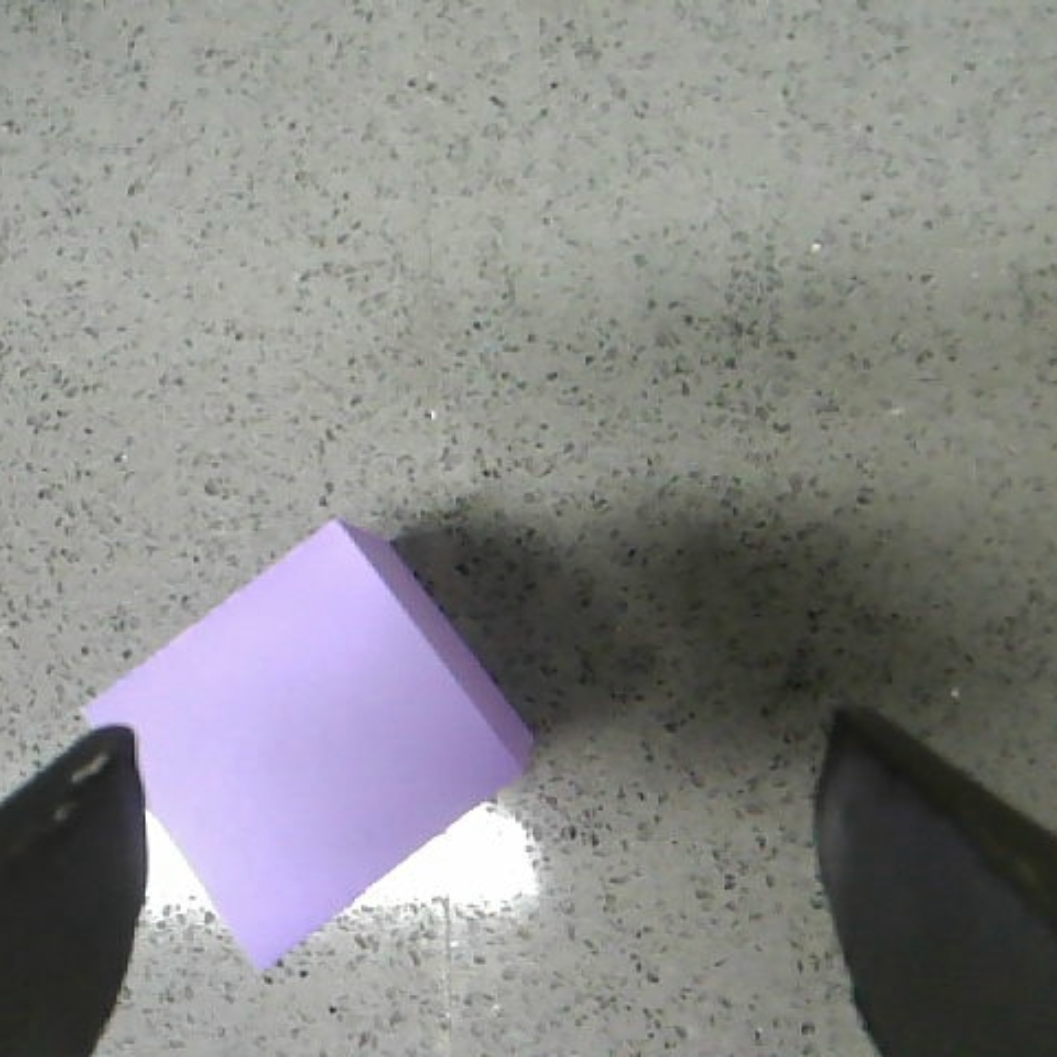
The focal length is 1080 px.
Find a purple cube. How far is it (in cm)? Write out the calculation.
Position in the image: (318, 725)
Endpoints: (215, 611), (402, 859)
Size in pixels = √((402 - 215)² + (859 - 611)²) = 311 px
True size ≈ 5.7 cm
Distance = focal length × true size / size in pixels = 1080 × 5.7 / 311 = 19.8 cm
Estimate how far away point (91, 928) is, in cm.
9.9
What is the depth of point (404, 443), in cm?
26.7
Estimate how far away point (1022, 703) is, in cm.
24.9
